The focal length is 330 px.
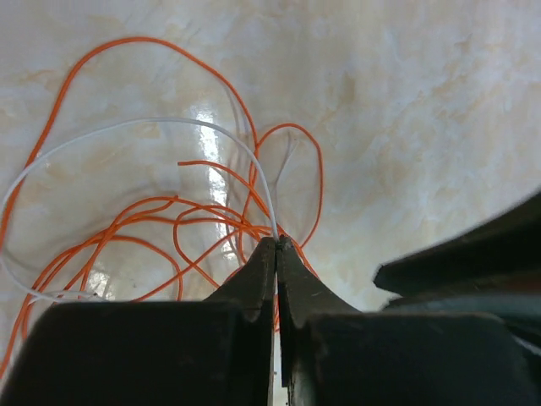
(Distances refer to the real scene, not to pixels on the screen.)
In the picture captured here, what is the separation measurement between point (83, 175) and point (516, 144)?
41.7cm

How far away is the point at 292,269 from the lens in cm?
10.3

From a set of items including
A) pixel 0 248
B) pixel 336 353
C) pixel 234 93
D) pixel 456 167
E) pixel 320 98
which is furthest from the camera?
pixel 456 167

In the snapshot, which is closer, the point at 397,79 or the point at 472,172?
the point at 397,79

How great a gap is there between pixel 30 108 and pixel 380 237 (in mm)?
247

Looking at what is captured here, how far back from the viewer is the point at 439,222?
1.038 feet

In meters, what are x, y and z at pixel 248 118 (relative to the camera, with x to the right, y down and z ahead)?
(-0.015, -0.050, 0.194)

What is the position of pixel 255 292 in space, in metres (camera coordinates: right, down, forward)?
(-0.005, 0.023, 0.085)

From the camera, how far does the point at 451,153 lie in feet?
0.996

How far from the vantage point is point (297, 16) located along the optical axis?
0.197 metres

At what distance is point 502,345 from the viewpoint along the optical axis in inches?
1.23

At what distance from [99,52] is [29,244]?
0.095 metres

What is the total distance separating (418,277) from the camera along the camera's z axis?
6.52 inches

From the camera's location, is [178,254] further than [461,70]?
No

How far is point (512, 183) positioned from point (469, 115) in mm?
130

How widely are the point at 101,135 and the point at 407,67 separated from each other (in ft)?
0.724

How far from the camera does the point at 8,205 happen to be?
5.69 inches

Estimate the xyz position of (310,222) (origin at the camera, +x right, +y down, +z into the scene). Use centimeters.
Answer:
(2.5, 1.4, 23.4)

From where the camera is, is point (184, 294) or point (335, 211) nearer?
point (184, 294)

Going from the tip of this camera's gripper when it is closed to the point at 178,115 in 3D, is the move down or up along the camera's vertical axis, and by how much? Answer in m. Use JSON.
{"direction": "up", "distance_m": 0.066}

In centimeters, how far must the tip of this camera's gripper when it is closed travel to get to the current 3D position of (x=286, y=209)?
7.4

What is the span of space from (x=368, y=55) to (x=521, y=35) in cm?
21.1

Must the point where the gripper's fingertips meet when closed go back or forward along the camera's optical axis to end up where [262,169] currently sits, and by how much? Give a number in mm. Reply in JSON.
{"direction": "forward", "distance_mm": 56}

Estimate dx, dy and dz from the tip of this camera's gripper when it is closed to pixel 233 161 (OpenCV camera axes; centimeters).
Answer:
(-2.5, -4.4, 4.6)

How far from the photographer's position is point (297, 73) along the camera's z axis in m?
0.204

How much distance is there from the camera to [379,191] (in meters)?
0.264

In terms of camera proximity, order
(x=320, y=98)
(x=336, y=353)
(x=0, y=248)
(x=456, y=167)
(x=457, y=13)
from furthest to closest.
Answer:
1. (x=456, y=167)
2. (x=457, y=13)
3. (x=320, y=98)
4. (x=0, y=248)
5. (x=336, y=353)
